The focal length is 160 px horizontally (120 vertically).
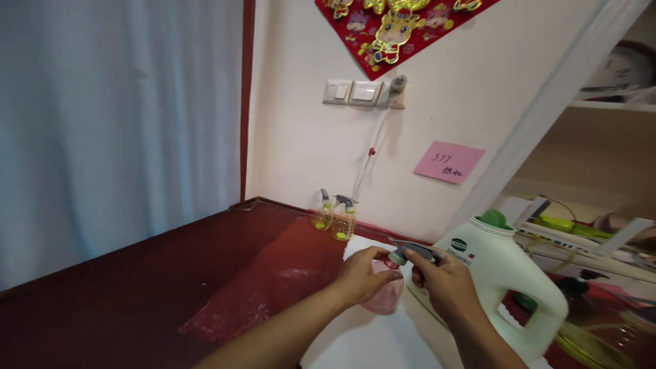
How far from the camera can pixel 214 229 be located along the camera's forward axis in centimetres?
49.9

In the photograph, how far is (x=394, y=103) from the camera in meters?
0.47

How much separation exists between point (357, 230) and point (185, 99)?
2.323 feet

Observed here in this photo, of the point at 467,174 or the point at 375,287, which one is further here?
the point at 467,174

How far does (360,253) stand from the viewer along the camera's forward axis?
29.8 centimetres

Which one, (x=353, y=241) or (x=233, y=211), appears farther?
(x=233, y=211)

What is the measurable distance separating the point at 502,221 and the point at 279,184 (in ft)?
2.16

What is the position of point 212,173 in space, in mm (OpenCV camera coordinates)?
(-349, -43, 509)

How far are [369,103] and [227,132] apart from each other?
17.86 inches

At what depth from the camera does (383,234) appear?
58.6 cm

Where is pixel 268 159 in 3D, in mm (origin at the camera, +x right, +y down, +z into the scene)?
(-226, -134, 675)

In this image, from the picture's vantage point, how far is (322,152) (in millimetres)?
589

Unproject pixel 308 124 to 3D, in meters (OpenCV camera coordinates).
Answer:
(-0.051, -0.279, 0.571)

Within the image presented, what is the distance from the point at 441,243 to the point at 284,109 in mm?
684

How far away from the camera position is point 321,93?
1.707 ft

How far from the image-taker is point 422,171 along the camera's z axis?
0.52 meters

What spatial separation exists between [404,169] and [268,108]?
0.56m

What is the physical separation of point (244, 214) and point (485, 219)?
66.7 centimetres

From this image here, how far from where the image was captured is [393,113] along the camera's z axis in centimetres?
48.1

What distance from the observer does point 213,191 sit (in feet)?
1.77

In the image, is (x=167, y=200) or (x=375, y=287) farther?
(x=167, y=200)

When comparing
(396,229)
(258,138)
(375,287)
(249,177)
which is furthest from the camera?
(249,177)

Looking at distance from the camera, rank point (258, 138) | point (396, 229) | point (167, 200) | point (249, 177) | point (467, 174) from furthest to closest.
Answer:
point (249, 177), point (258, 138), point (396, 229), point (467, 174), point (167, 200)
